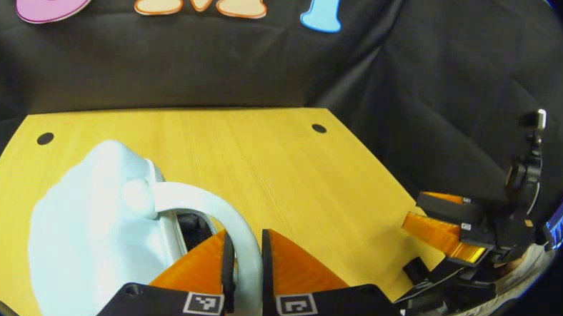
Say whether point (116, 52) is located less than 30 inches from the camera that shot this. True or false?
True.
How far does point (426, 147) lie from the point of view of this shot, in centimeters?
93.7 centimeters.
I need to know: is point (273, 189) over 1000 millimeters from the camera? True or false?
False.
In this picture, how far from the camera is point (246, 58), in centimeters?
58.6 centimeters.
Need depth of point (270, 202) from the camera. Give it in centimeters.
46.6 centimeters.
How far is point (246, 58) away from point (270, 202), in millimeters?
446 millimeters.
